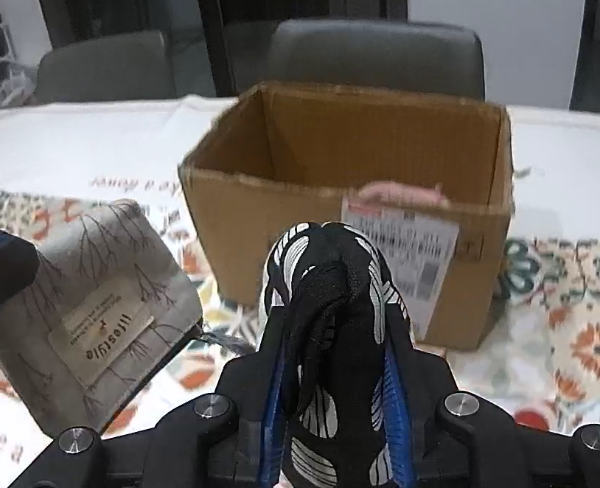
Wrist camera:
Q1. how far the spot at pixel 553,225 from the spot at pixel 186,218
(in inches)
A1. 16.1in

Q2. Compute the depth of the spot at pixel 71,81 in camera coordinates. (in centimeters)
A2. 83.9cm

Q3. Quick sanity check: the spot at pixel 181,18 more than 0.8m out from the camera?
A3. Yes

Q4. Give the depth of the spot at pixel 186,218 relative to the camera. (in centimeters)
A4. 51.5cm

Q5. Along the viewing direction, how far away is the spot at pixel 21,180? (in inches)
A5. 25.2in

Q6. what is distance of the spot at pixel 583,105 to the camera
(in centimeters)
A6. 198.1cm

